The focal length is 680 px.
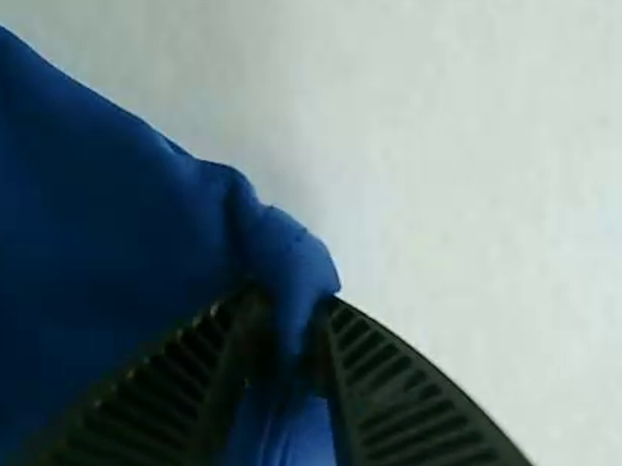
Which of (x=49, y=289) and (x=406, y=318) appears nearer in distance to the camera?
(x=49, y=289)

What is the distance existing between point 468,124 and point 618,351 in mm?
81

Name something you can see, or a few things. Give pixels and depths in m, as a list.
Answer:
- blue shirt (6,256): 0.163 m

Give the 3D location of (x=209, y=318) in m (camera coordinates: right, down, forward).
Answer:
(-0.018, 0.015, 0.122)

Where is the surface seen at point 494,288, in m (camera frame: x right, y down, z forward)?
(0.053, 0.016, 0.198)

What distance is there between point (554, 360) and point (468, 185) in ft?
0.190

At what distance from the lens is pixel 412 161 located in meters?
0.193

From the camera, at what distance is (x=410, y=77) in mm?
192

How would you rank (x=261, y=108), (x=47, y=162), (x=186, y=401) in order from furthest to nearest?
(x=261, y=108), (x=47, y=162), (x=186, y=401)

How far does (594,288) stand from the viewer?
0.201 meters

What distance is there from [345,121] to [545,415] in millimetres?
104

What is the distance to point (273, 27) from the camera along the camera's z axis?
18.7cm

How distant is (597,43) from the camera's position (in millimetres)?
197

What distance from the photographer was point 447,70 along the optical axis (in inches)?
7.59

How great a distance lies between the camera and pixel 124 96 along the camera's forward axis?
0.605 ft

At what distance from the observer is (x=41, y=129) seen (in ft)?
0.524

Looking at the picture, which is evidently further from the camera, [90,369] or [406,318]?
[406,318]

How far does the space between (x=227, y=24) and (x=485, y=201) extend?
88 millimetres
